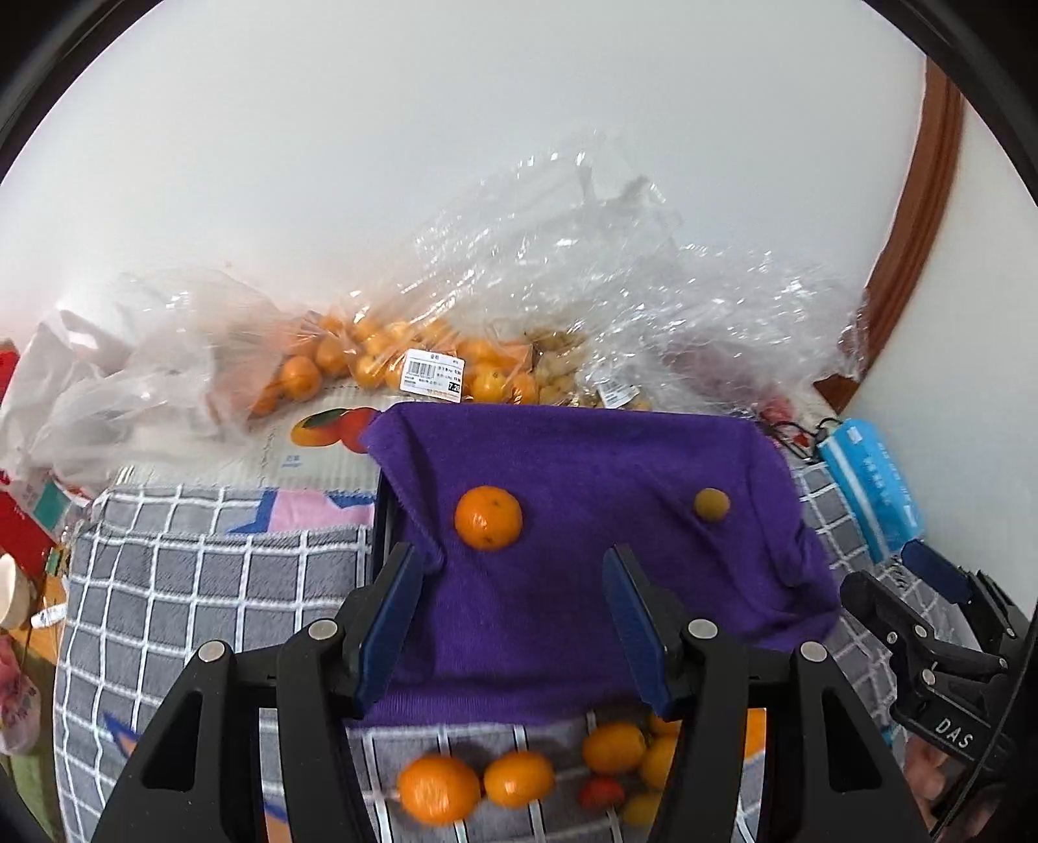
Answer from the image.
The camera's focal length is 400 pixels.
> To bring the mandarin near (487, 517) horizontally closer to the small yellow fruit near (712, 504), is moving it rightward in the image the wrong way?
No.
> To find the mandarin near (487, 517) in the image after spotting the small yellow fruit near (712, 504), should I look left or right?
Left.
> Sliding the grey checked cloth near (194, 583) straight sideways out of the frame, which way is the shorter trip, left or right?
Left.
